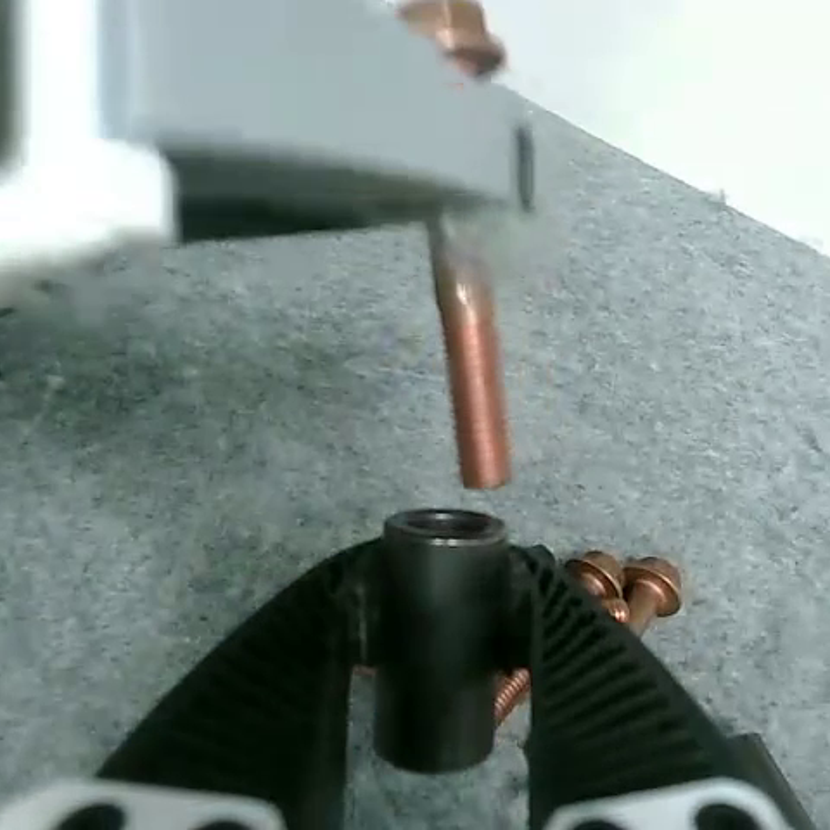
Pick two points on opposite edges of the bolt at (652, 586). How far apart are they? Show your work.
Physical span ≈ 1.7 cm
Edges: (650, 557), (655, 617)
Span in the image = sqrt((655 - 650)^2 + (617 - 557)^2) = 60 px
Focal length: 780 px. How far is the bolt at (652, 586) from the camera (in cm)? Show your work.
Distance = focal length * physical span / span in the image = 780 * 1.7 / 60 = 22.1 cm
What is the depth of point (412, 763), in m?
0.114
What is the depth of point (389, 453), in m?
0.262
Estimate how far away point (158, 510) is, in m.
0.229
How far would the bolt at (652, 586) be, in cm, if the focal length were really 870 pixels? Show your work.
Distance = focal length * physical span / span in the image = 870 * 1.7 / 60 = 24.6 cm
